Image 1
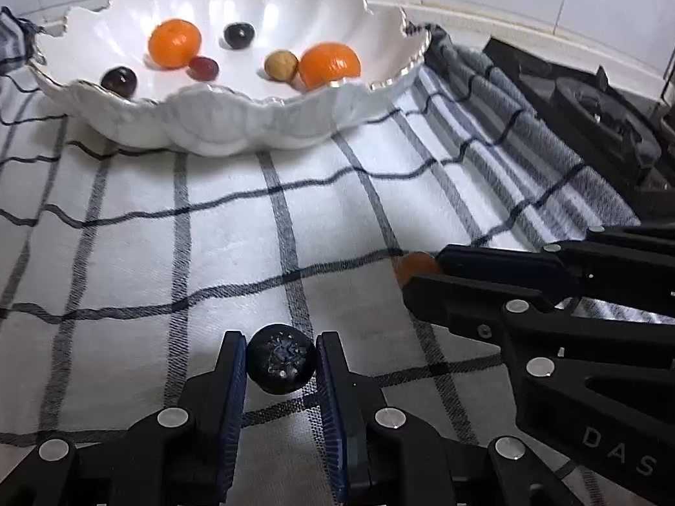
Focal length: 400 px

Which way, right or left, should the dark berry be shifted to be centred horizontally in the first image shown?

right

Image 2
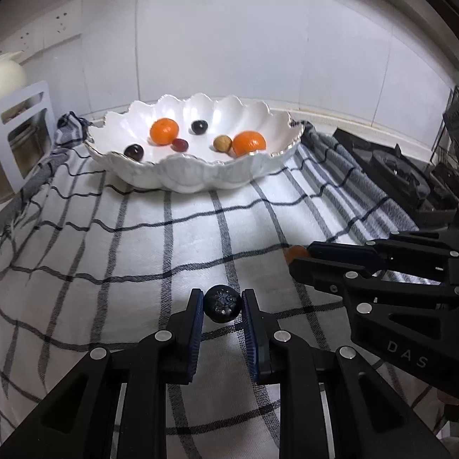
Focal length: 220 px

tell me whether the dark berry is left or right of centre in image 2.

left

